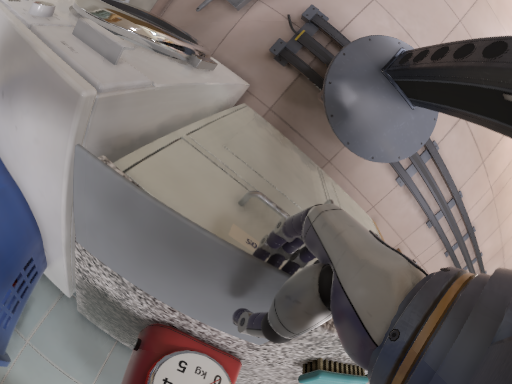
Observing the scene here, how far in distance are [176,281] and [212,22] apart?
1.025 metres

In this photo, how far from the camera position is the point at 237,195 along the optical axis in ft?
1.079

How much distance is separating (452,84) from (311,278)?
495 mm

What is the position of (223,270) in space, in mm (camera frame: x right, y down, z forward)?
(-27, 64, 169)

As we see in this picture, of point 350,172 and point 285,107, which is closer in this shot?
point 285,107

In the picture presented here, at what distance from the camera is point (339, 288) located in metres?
0.075

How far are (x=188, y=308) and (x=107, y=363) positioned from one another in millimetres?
469

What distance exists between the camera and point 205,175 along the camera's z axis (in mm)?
309

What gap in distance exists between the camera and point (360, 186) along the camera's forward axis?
1.014m

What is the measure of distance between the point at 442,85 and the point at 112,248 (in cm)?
64.8

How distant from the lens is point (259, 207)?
1.139 feet

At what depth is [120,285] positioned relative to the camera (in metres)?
0.234

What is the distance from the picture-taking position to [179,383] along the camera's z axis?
0.188 meters

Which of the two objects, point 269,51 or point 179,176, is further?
point 269,51

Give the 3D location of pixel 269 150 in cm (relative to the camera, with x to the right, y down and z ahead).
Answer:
(3.7, -11.4, 59.0)

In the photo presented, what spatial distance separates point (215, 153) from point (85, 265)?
283 millimetres

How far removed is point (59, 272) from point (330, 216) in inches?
20.79

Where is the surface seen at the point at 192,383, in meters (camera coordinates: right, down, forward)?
(-0.082, 0.248, 0.198)

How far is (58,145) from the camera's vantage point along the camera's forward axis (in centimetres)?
16.0

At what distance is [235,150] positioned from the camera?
437mm

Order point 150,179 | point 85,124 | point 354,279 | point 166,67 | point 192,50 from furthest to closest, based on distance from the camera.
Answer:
1. point 192,50
2. point 166,67
3. point 150,179
4. point 85,124
5. point 354,279

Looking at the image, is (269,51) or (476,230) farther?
(476,230)

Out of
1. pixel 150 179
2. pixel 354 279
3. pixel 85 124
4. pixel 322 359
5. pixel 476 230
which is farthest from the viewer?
pixel 476 230
